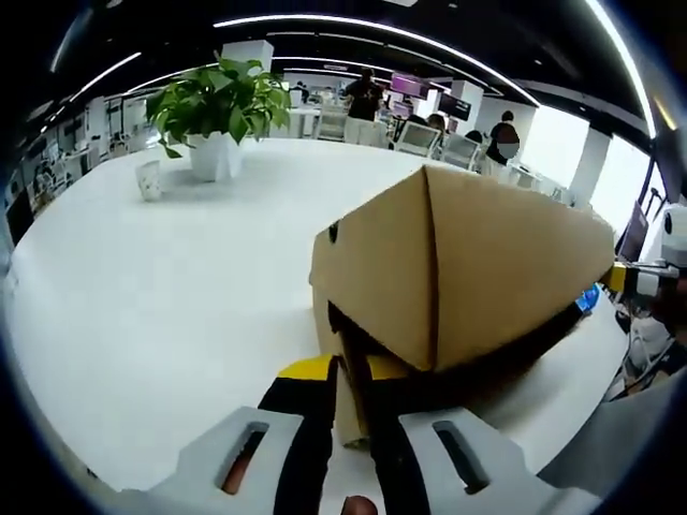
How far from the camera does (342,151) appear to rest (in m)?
0.82

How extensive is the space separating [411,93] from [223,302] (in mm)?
3566

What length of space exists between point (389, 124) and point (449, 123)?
54.57 inches

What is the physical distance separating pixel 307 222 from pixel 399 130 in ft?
8.28

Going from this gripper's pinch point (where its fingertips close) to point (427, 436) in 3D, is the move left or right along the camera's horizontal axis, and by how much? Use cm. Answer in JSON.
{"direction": "right", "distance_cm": 2.5}

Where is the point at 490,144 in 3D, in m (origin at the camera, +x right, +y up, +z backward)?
(2.127, 1.708, -2.697)

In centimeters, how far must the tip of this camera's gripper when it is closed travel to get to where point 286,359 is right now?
9.5

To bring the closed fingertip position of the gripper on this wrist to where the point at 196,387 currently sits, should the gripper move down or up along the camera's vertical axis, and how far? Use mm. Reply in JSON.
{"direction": "down", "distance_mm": 66}

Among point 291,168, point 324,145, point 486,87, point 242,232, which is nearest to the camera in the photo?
point 242,232

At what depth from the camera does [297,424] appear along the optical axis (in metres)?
0.06

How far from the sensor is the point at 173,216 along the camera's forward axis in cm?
32.7

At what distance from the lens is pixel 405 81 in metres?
2.49

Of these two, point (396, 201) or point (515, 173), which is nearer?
point (396, 201)

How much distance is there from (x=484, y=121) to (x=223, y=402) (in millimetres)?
7298

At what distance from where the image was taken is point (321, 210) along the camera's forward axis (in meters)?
0.41

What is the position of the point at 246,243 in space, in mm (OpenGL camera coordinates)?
(-153, 18, -305)

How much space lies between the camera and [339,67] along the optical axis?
4524 millimetres

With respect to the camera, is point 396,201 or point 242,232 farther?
point 242,232

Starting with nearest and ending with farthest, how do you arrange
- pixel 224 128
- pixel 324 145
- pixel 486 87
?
pixel 224 128, pixel 324 145, pixel 486 87

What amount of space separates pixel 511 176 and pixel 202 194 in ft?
16.45

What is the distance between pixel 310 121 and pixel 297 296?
3.30 metres

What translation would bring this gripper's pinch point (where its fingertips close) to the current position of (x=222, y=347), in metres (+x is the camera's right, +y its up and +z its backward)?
(-0.121, -0.037, -0.055)

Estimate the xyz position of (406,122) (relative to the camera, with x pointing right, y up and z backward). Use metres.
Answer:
(0.619, 1.499, -2.195)

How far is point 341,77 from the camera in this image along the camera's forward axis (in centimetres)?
473.6

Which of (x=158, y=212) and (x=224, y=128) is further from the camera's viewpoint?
(x=224, y=128)

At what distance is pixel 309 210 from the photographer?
0.40m

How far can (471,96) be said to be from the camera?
448.8 centimetres
